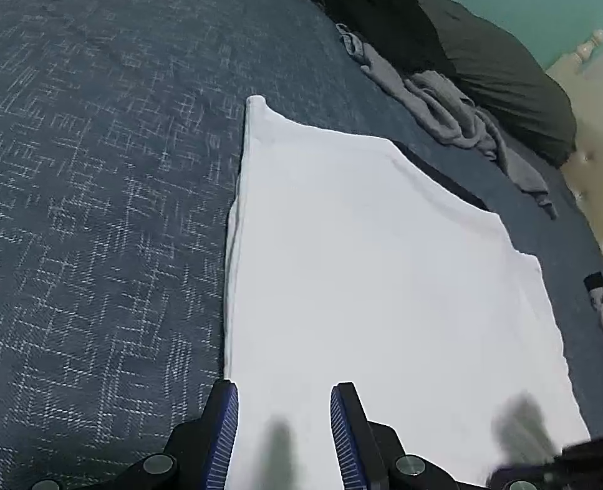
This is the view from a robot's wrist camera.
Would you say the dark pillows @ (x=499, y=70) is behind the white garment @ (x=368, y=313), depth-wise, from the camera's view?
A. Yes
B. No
A
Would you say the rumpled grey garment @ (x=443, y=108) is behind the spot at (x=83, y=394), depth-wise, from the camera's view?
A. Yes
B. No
A
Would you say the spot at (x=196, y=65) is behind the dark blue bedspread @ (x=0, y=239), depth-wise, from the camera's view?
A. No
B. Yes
B
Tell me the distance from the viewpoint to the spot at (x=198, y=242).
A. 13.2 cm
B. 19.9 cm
B
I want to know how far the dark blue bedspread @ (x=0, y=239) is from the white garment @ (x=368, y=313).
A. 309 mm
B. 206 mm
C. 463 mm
B
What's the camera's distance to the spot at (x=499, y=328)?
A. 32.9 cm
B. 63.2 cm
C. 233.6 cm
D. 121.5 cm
A
